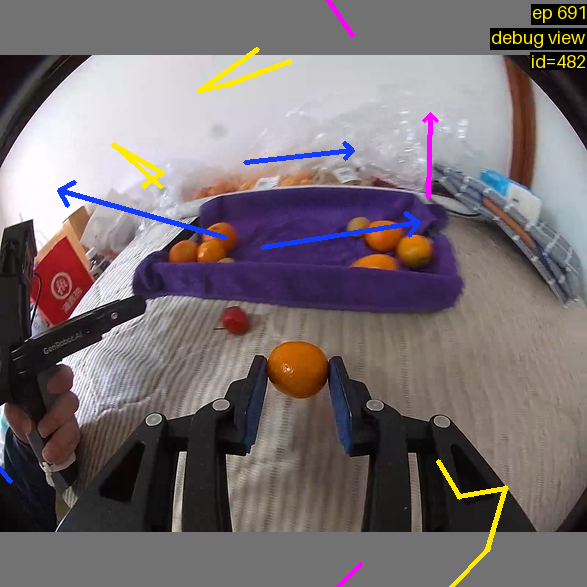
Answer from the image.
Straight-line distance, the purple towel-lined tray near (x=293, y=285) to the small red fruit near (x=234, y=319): 55 mm.
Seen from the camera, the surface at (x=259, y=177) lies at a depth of 423 mm.
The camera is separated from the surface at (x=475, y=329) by 153 mm.
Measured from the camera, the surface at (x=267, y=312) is 200 mm away.
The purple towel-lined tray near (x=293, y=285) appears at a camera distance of 186 mm.
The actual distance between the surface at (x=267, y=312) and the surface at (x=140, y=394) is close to 140 mm.
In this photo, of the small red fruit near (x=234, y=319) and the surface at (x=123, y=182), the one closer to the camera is the small red fruit near (x=234, y=319).
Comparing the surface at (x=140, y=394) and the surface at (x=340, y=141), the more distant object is the surface at (x=340, y=141).
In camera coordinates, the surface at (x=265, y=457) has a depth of 115 mm.
